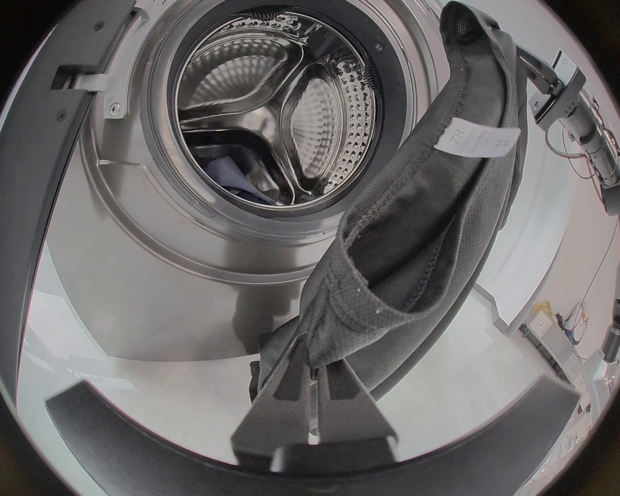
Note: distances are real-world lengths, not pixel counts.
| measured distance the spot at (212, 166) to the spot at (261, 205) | 124 millimeters |
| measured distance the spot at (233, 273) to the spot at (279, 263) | 63 millimeters |
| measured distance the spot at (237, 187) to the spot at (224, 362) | 326 millimeters |
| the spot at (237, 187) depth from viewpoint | 236 millimeters |
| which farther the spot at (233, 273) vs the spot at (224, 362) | the spot at (224, 362) |
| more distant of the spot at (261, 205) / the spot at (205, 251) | the spot at (261, 205) |
